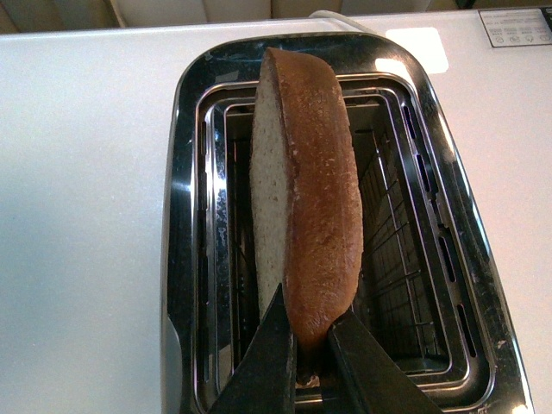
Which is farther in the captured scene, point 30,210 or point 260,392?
point 30,210

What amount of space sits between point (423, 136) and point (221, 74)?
4.59 inches

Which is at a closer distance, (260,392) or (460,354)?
(260,392)

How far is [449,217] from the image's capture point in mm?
163

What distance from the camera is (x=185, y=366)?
0.136 meters

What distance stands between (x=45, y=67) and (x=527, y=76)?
635 mm

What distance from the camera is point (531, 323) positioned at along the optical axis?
12.89 inches

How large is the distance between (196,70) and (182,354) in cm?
15.2

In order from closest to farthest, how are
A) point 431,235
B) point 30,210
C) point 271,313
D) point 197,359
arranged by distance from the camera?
point 271,313 → point 197,359 → point 431,235 → point 30,210

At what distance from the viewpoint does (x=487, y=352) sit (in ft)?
0.456

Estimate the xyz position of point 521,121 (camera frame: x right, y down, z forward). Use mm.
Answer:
(303, -111, 421)

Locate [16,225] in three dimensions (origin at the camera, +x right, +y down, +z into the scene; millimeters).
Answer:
(-277, 16, 363)

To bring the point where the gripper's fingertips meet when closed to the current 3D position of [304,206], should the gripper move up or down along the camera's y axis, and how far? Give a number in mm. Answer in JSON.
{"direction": "up", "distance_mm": 23}

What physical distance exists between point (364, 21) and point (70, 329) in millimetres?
522

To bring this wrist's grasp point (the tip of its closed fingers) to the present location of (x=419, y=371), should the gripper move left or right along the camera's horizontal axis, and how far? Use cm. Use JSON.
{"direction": "right", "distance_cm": 5.1}

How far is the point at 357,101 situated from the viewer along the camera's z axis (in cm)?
19.5

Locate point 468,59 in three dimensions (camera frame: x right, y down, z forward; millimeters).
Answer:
(259, -203, 457)

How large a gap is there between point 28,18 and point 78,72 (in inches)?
12.08

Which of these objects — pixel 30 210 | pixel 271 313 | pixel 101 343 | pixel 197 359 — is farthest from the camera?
pixel 30 210

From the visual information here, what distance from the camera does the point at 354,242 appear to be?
0.080m

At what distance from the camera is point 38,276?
1.125 feet

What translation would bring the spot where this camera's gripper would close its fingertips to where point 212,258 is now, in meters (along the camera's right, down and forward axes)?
(-0.037, -0.001, 0.056)

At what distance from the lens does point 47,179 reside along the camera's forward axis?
0.384 metres

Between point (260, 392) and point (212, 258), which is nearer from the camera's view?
point (260, 392)

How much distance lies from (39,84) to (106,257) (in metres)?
0.263

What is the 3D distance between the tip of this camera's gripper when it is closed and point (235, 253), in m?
0.066

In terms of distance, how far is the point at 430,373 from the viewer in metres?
0.138
